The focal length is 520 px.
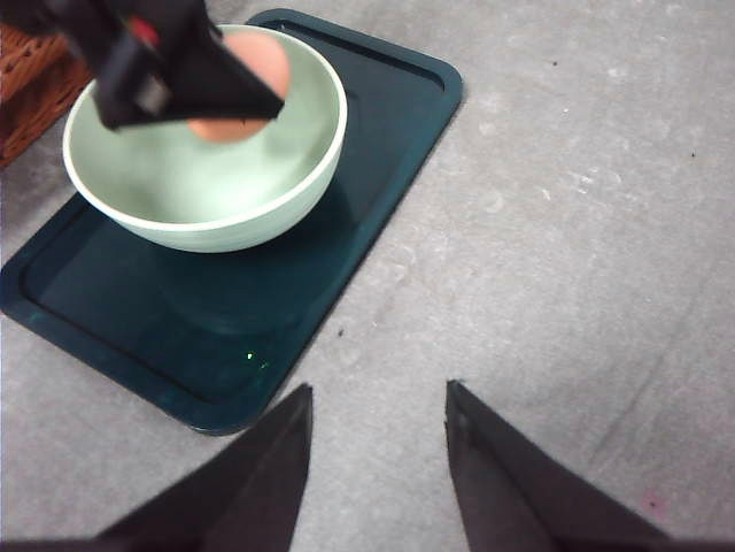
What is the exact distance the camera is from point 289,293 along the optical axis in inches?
10.52

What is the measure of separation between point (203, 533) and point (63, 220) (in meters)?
0.274

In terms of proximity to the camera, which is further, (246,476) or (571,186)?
(571,186)

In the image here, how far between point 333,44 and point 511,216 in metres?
0.175

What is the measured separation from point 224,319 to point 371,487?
0.107 metres

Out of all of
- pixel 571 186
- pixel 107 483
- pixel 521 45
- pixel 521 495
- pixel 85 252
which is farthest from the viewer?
pixel 521 45

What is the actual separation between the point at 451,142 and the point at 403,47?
81 millimetres

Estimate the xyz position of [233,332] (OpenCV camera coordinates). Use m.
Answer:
(-0.071, 0.029, 0.257)

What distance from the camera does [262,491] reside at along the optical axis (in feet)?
0.274

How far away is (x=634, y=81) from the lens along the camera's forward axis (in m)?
0.343

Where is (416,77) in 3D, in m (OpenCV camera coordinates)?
(0.025, -0.129, 0.340)

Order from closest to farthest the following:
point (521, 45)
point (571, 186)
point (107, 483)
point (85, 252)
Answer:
point (107, 483), point (85, 252), point (571, 186), point (521, 45)

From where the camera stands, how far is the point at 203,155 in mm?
295

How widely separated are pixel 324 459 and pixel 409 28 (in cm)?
29.4

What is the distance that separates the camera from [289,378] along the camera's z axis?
9.84 inches

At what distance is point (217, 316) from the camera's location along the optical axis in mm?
261

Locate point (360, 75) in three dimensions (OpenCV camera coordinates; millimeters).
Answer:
(-11, -131, 342)

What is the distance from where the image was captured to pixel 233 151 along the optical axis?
29.9 cm

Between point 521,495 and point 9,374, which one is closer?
point 521,495

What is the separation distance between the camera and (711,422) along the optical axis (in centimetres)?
24.0

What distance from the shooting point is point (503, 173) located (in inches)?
12.12

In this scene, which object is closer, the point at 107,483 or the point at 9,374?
the point at 107,483

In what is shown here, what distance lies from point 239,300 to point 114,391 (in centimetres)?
7.1
